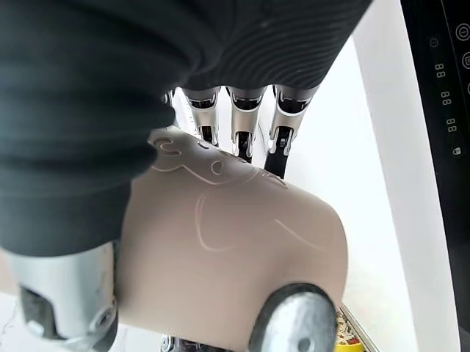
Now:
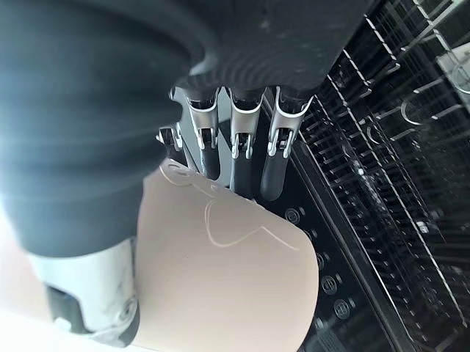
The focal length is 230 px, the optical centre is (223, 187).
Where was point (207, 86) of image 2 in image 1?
on the gripper
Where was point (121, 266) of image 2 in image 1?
on the gripper
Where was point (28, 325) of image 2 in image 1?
out of view
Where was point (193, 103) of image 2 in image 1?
on the gripper
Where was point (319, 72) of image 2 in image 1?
on the gripper
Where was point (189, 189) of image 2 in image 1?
moved
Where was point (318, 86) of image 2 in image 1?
on the gripper
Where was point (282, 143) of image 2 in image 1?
on the gripper
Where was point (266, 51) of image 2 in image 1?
on the gripper
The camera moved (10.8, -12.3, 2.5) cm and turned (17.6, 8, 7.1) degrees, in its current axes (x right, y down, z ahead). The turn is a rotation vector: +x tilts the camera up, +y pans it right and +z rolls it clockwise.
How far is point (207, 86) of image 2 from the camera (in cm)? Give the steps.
Match in image 1: it moves with the camera, so can't triangulate
Depth by eye ≈ 7.7 cm
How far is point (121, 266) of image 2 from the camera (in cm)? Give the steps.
Match in image 1: it moves with the camera, so can't triangulate
Depth by eye ≈ 6.3 cm
